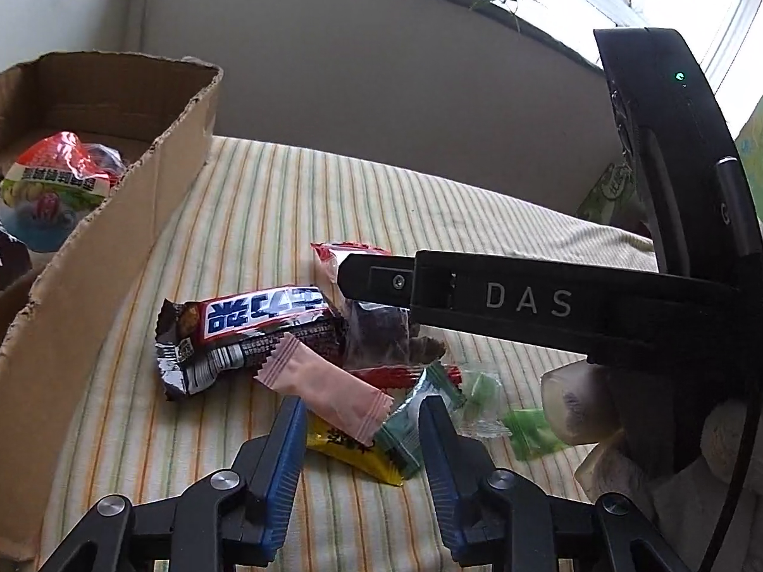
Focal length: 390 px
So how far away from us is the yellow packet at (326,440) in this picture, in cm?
13.3 centimeters
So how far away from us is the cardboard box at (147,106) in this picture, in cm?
20.5 centimeters
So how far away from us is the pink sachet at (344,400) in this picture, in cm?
13.7 centimeters
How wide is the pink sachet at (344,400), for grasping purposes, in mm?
19 millimeters
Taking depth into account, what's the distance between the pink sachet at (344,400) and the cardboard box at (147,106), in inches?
8.9 inches
